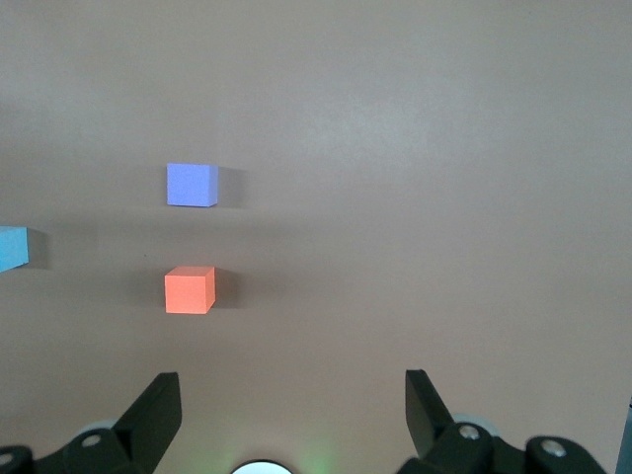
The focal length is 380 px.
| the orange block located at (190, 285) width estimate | 2.9 inches |
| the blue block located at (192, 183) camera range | 21.7 inches |
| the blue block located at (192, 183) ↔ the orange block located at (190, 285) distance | 6.1 inches |
